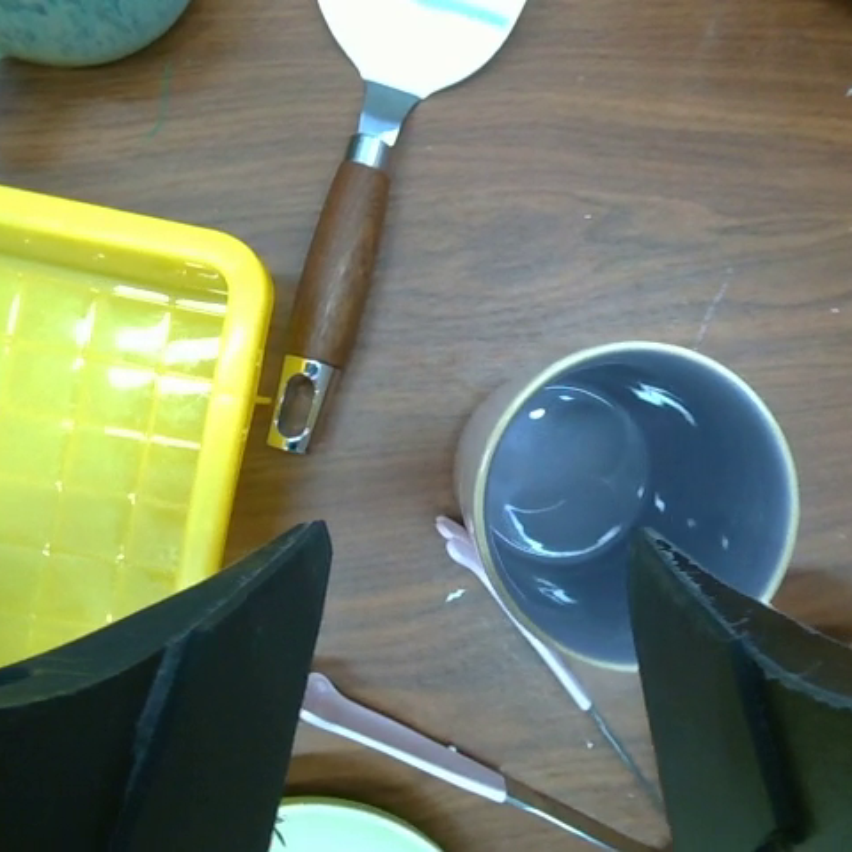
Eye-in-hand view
Would the metal spatula near (352, 267) have to shift right in the image to move horizontally toward the mug near (627, 499)?
Answer: yes
If the mug near (627, 499) and the metal spatula near (352, 267) were swept leftward together in the camera's view, which of the metal spatula near (352, 267) or the mug near (627, 499) would be at the back, liable to be bumped from behind?
Answer: the mug
